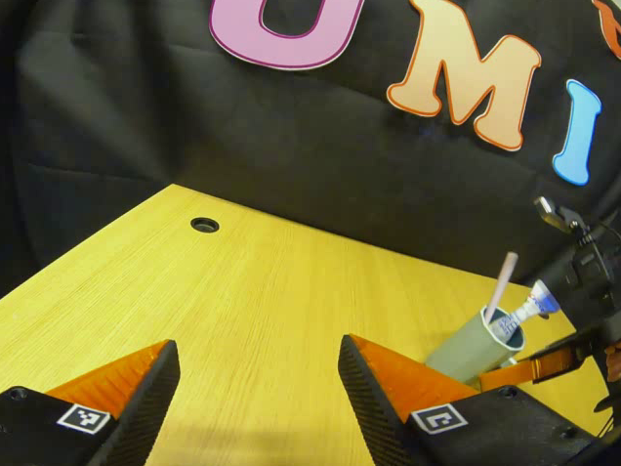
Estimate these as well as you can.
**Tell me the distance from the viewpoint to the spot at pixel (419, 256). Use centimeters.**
75.0 cm

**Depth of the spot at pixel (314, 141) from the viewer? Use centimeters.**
58.5 cm

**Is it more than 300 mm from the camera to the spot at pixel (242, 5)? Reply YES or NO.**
YES

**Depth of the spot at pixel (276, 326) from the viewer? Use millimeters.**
428 mm

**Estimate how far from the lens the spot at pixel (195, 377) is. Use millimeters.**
306 mm

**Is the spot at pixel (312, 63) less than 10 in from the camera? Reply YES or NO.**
NO

